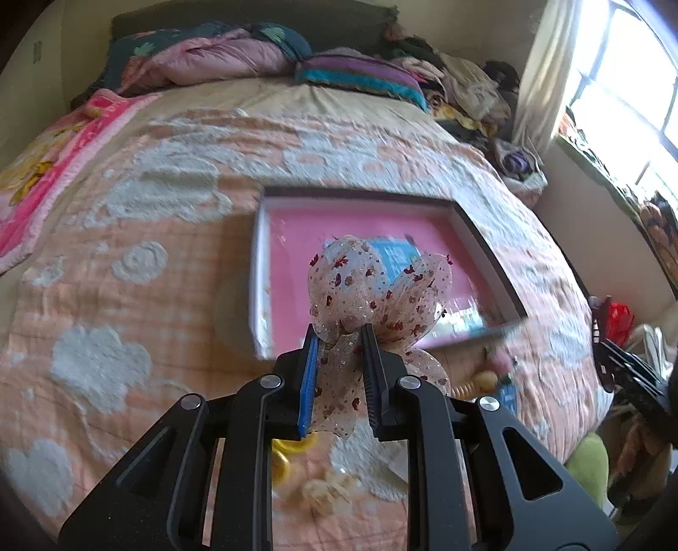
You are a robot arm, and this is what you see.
the surface at (x=297, y=52) to the surface at (x=436, y=181) straight line - 0.975 m
the surface at (x=297, y=52) camera distance - 0.880 m
depth to the surface at (x=519, y=185) - 1.175 m
dist the surface at (x=519, y=185) to the surface at (x=193, y=204) - 1.560 m
more remote of the surface at (x=193, y=204) and the surface at (x=438, y=191) - the surface at (x=438, y=191)
depth of the surface at (x=373, y=410) - 0.070 m
closer: the surface at (x=157, y=238) or the surface at (x=436, y=181) - the surface at (x=157, y=238)
distance between the surface at (x=373, y=410) and the surface at (x=438, y=191) - 0.485 m
